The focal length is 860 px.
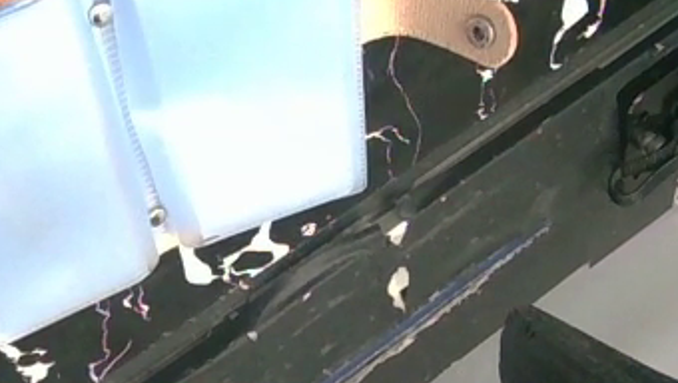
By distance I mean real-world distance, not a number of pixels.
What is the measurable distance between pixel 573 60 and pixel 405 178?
89 mm

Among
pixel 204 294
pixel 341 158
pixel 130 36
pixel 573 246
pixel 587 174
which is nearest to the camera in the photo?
pixel 130 36

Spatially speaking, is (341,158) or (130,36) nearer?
(130,36)

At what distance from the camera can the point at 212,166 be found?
25.4 centimetres

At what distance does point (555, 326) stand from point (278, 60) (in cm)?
13.4

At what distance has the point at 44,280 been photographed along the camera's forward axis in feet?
0.80

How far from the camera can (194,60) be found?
230 mm

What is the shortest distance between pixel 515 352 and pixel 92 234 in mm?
142

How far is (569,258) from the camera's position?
46.2 centimetres

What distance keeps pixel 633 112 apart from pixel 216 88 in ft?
0.79

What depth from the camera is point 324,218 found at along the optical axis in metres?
0.33

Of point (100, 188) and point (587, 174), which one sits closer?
point (100, 188)

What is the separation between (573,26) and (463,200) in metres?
0.08

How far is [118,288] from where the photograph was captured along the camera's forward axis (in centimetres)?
26.2

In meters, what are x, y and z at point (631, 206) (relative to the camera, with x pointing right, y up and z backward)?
(0.153, -0.008, -0.472)

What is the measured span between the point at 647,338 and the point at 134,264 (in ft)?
1.45

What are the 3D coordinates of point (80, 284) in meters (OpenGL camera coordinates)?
(-0.077, -0.028, -0.251)

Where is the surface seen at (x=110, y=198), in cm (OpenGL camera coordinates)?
(-6.6, -0.2, -24.2)

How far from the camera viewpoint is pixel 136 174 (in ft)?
0.80

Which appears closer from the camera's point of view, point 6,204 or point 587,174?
point 6,204

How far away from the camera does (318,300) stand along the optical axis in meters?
0.35

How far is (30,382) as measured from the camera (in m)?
0.28

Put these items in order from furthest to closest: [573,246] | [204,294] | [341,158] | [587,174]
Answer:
[573,246] → [587,174] → [204,294] → [341,158]
